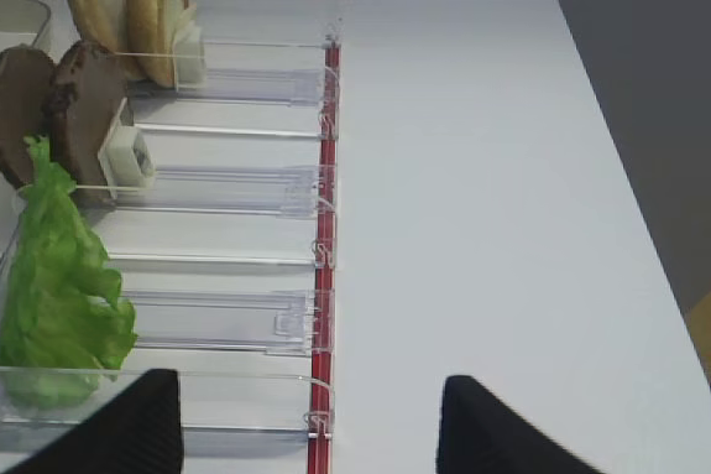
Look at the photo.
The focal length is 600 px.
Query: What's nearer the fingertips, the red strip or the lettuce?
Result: The lettuce sits closer.
